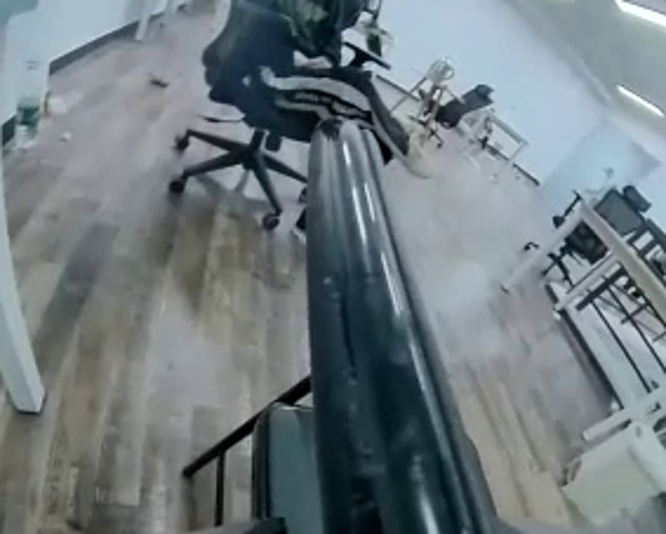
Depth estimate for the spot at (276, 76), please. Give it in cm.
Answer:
About 120 cm.
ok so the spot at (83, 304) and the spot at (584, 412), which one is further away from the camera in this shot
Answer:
The spot at (584, 412) is more distant.
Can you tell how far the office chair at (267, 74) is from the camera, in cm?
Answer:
Close to 122 cm.
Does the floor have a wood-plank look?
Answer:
Yes, the floor is covered in planks that look like wood.
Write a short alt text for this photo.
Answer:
A tilted view of a bright office, with a shiny dark tube in the foreground.
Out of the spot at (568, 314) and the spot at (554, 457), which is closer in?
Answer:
The spot at (554, 457) is nearer the lens.
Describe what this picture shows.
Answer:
A shiny dark tube-like object rises through the middle of a tilted view of a room with a wood-look floor, a dark wheeled chair with clothing or fabric on it, pale walls, and white-framed desks and more chairs on the right.
